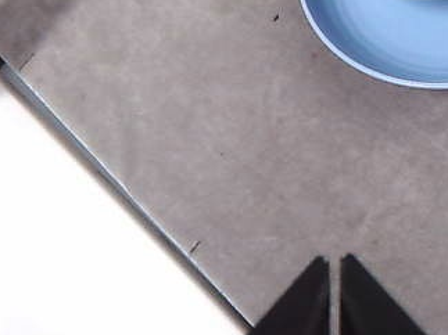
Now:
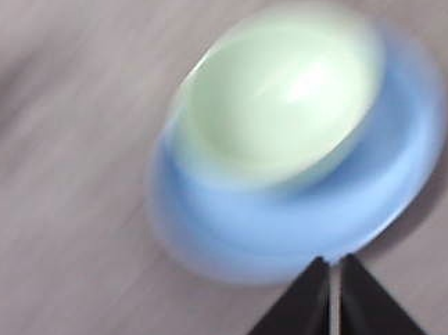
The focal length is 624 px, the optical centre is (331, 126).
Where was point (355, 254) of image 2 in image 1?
out of view
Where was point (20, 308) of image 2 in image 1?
[173, 110]
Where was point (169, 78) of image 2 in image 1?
out of view
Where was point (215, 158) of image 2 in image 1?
out of view
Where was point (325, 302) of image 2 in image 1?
on the gripper
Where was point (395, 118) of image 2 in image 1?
out of view
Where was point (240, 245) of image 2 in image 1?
[397, 54]
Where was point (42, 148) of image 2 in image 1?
out of view
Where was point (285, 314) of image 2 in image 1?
on the gripper
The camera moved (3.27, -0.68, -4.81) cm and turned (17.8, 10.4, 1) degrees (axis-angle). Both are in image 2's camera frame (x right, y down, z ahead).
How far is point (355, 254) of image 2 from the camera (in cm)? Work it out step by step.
Match in image 1: out of view, so can't triangulate
Estimated depth ≈ 40.5 cm
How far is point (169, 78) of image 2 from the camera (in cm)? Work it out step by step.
Match in image 1: out of view, so can't triangulate
Estimated depth ≈ 53.1 cm
